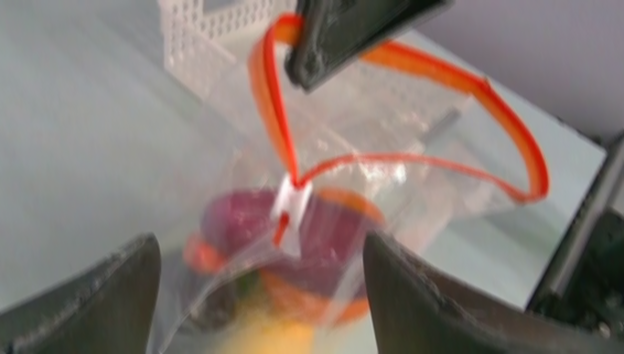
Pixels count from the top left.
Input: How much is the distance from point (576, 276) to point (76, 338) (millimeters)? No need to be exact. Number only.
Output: 507
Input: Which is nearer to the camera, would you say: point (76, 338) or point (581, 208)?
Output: point (76, 338)
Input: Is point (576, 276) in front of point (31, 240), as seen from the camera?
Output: No.
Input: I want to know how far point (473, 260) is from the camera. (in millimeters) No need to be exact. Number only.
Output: 473
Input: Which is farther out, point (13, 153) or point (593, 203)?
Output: point (593, 203)
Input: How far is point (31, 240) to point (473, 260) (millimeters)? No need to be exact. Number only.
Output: 395
